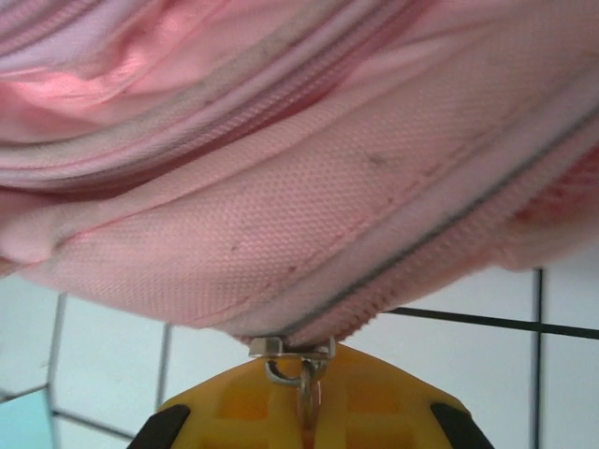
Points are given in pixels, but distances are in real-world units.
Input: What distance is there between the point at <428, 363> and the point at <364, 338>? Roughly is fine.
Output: 3 cm
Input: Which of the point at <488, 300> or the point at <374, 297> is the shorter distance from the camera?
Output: the point at <374, 297>
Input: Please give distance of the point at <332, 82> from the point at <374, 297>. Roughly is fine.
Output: 7 cm
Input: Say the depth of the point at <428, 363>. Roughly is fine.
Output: 18 cm
